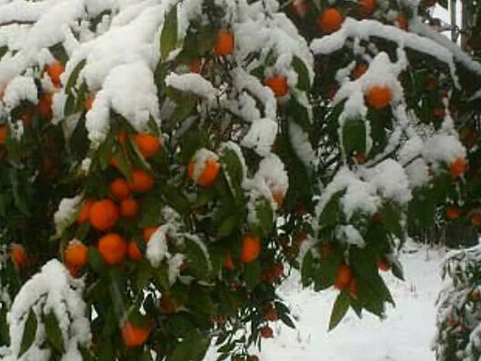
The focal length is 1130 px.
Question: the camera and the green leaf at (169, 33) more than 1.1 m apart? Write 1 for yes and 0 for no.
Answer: 1

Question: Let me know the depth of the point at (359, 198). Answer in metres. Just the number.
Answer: 2.18

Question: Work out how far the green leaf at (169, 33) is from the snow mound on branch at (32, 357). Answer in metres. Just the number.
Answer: 0.65

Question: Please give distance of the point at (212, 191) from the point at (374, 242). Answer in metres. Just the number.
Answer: 0.34

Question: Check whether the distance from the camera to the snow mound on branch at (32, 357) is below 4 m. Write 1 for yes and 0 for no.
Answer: 1

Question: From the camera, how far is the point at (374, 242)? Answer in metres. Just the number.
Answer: 2.20

